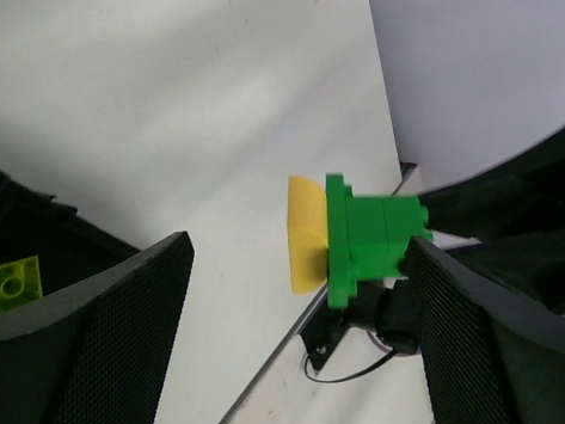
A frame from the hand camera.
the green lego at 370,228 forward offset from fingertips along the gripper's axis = 4.6 cm
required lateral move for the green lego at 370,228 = right
